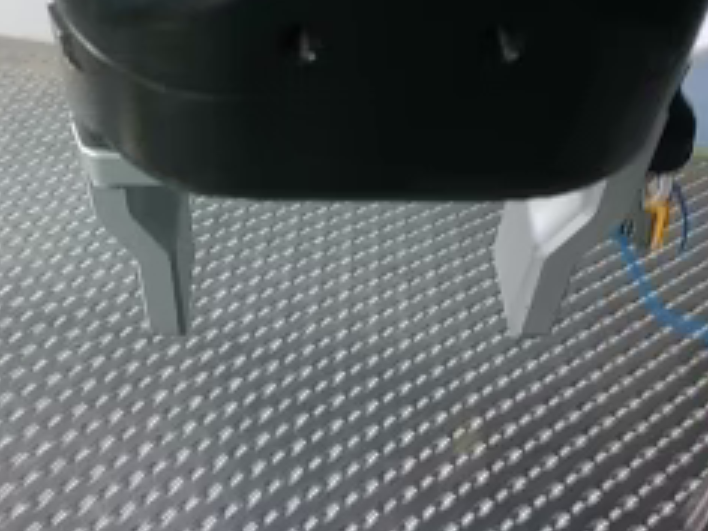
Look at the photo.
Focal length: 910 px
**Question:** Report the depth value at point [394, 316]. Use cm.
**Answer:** 59.2 cm.

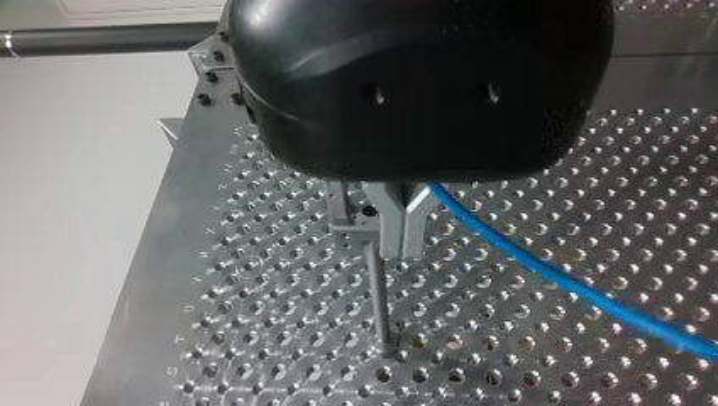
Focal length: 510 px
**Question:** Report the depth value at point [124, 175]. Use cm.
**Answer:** 139.3 cm.

